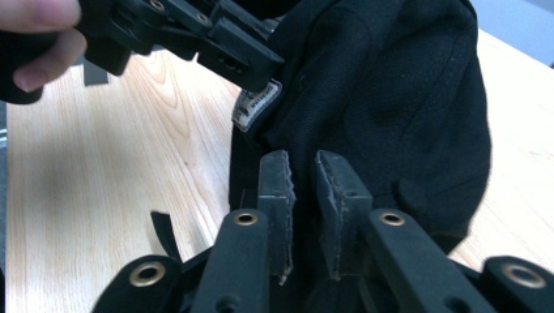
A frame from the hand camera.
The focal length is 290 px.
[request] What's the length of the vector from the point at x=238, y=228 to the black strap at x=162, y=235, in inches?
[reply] Roughly 5.5 in.
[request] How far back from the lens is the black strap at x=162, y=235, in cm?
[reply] Roughly 18.5 cm.
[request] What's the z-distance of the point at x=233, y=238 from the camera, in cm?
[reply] Roughly 6.3 cm.
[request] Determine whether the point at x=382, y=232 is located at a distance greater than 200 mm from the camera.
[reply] Nope.
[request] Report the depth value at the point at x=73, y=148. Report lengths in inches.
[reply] Roughly 8.8 in.
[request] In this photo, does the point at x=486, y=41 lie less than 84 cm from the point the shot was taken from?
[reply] Yep.
